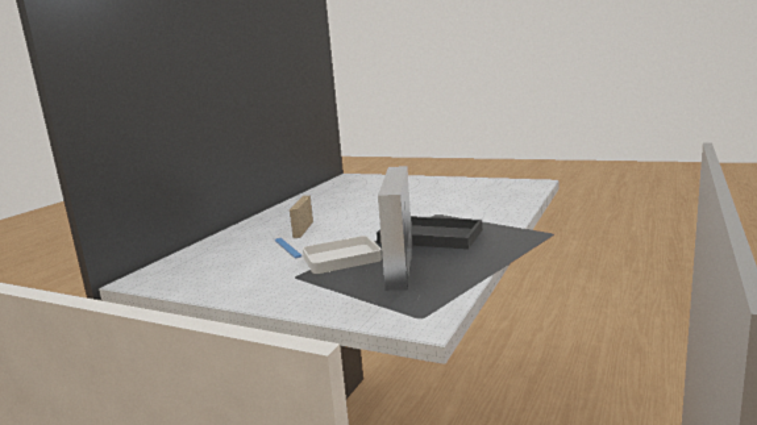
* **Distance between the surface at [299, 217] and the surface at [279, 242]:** 0.07m
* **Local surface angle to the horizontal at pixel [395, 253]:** 90 degrees
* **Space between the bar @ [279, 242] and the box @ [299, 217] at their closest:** 0.02m
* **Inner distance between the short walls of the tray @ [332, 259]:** 0.13m
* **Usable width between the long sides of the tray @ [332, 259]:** 0.10m
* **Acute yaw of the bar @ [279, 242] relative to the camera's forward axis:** 26 degrees
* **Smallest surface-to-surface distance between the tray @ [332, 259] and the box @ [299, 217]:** 0.12m
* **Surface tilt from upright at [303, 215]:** 0 degrees
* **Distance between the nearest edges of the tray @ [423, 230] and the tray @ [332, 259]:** 0.02m
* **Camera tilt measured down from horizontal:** 17 degrees
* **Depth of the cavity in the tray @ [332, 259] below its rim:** 0.02m
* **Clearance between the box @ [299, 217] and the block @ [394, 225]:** 0.23m
